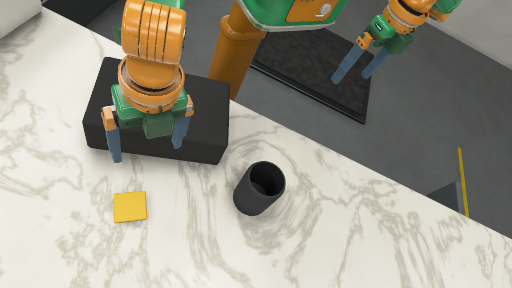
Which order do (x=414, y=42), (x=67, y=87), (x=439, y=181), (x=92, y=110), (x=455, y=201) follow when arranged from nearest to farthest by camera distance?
(x=92, y=110)
(x=67, y=87)
(x=455, y=201)
(x=439, y=181)
(x=414, y=42)

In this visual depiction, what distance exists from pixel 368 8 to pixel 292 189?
3.00 meters

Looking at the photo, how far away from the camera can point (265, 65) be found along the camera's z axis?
2114 millimetres

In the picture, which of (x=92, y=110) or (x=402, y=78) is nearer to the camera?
(x=92, y=110)

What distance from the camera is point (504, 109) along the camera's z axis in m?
2.99

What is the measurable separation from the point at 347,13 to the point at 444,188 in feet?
7.40

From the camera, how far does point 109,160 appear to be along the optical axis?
25.33 inches

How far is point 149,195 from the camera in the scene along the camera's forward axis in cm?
63.4

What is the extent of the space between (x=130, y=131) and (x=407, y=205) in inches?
29.02

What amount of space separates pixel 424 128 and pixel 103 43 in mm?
2368

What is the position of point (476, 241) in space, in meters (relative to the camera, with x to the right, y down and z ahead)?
(0.623, 0.276, 0.869)

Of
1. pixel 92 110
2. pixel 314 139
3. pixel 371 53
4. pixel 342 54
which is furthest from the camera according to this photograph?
pixel 371 53

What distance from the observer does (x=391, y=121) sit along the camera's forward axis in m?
2.33

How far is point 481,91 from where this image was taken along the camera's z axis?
3025 mm

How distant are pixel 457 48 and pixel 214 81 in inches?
141.25

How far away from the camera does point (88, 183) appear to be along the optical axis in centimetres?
60.7

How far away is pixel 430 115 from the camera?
2.53 m

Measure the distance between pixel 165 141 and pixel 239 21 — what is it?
492 mm

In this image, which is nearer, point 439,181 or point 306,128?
point 306,128

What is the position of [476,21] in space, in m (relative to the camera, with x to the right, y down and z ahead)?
(2.334, -1.297, 3.256)

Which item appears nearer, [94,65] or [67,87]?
[67,87]

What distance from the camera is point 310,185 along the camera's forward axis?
779mm

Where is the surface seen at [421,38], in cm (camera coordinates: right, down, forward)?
(171.0, -109.0, 317.8)
